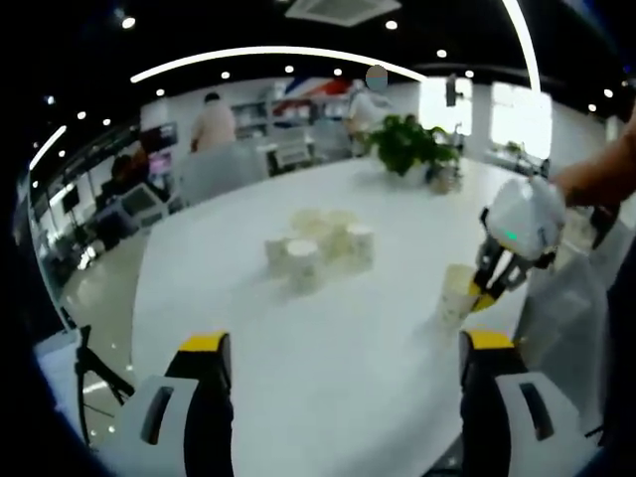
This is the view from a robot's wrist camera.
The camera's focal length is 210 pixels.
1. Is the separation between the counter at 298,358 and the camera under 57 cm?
yes
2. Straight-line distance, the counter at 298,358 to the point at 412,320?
18.6 cm
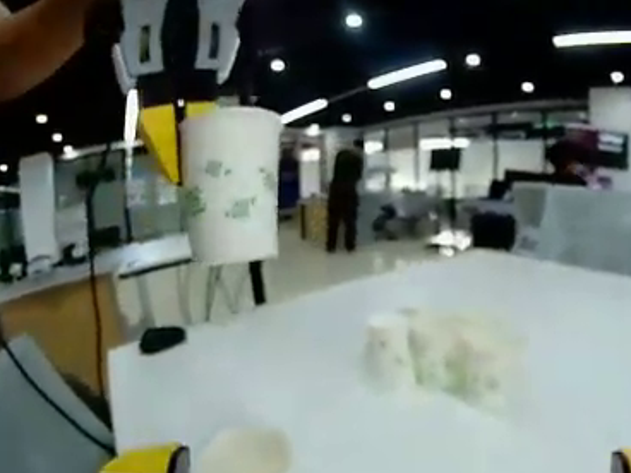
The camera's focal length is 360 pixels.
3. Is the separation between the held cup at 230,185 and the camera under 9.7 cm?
no
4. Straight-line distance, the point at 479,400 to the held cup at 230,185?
35.3 cm
